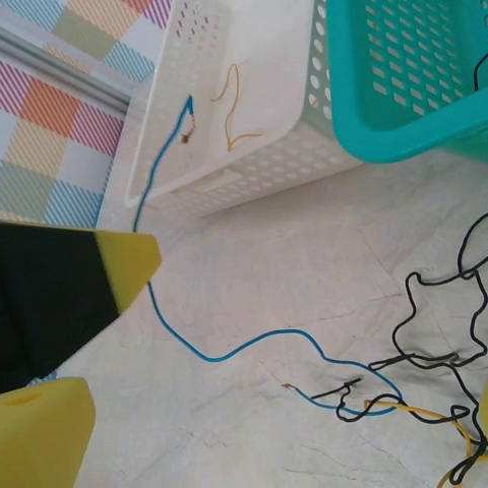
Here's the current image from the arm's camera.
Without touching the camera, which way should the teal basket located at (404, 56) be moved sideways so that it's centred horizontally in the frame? left
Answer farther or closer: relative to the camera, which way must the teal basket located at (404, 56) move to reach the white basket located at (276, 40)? farther
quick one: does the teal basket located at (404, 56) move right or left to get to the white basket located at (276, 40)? left
